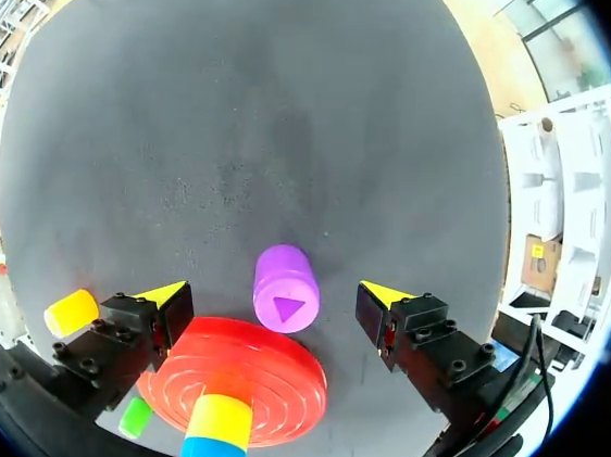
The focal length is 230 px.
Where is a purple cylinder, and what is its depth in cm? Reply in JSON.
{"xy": [287, 293], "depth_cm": 9.4}
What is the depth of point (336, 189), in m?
0.144
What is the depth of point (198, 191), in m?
0.144
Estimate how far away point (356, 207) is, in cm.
14.4
